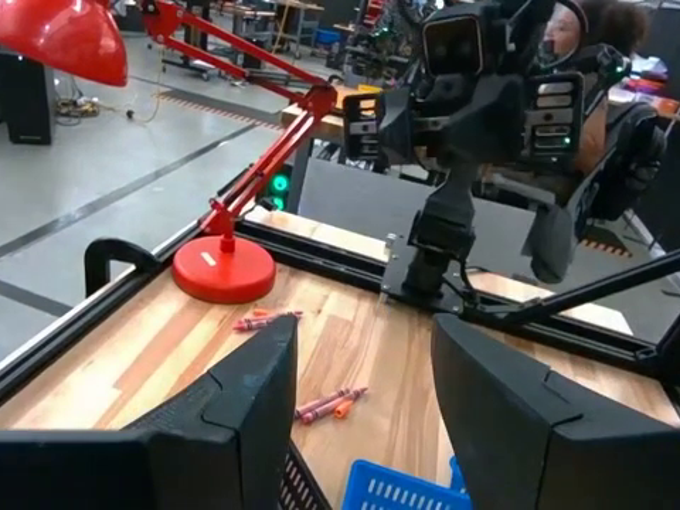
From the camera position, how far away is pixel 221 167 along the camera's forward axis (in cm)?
353.3

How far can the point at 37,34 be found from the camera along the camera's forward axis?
381 mm

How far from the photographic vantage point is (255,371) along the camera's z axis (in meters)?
0.074

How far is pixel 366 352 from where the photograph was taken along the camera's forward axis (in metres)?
0.598

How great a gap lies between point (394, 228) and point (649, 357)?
3.486 ft

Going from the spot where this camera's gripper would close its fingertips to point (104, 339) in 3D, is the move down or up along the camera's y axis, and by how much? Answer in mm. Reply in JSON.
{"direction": "down", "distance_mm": 77}

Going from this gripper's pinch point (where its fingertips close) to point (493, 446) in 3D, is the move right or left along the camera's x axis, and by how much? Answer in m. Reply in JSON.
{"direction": "right", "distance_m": 0.019}

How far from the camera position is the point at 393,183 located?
1629mm

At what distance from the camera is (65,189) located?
270.8 cm

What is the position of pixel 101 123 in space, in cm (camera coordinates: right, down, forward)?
(-203.6, -111.7, 382.8)

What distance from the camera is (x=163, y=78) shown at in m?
5.599

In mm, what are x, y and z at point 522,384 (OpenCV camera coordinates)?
(28, 20, 71)

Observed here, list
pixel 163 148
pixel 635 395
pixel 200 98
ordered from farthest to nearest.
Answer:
1. pixel 200 98
2. pixel 163 148
3. pixel 635 395

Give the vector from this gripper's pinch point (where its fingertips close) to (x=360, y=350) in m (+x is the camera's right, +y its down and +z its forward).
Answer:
(0.019, 0.104, 0.488)

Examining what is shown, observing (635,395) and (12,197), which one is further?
(12,197)

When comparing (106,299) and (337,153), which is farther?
(337,153)

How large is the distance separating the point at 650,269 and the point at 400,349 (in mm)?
348

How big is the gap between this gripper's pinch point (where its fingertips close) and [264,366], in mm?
39

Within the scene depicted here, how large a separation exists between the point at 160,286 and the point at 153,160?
10.072 ft

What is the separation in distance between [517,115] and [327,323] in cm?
38.6

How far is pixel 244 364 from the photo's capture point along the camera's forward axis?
0.252 feet

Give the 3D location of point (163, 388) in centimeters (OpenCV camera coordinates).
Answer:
(-18.6, 14.1, 47.3)

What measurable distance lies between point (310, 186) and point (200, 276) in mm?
1129

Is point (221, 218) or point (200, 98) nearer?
point (221, 218)

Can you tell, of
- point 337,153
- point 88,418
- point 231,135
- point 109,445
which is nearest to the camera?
point 109,445

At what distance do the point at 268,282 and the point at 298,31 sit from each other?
186.27 inches

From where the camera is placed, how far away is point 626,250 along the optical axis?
3545 millimetres
